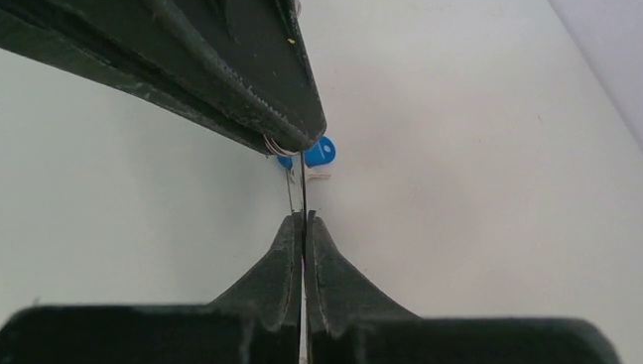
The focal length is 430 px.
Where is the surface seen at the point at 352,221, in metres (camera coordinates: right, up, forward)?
(0.021, -0.027, 0.296)

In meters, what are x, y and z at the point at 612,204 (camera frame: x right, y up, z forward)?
(0.315, -0.025, 0.469)

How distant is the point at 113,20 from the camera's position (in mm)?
60

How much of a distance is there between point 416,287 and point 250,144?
9.14 inches

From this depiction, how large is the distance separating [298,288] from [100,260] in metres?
0.16

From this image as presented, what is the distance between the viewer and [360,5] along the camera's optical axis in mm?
385

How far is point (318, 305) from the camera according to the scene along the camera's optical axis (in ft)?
0.25

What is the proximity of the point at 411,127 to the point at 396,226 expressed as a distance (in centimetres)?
9.3

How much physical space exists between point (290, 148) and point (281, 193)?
17.3cm

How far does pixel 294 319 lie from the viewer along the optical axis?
2.75 inches

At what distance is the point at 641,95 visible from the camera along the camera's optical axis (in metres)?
0.54

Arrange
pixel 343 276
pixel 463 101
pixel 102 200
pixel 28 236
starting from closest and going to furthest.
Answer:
pixel 343 276
pixel 28 236
pixel 102 200
pixel 463 101

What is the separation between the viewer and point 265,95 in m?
0.08

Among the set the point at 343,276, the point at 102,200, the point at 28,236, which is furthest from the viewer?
the point at 102,200

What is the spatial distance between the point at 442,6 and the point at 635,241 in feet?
1.07

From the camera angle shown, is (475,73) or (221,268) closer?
(221,268)

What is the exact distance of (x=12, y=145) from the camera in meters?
0.21

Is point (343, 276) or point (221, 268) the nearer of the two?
point (343, 276)

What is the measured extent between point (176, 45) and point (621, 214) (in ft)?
1.76

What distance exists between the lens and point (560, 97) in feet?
1.64

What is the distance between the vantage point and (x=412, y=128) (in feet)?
1.18

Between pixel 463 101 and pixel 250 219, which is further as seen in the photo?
pixel 463 101

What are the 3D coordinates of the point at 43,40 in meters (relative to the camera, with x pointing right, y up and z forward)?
(-0.042, 0.022, 0.063)
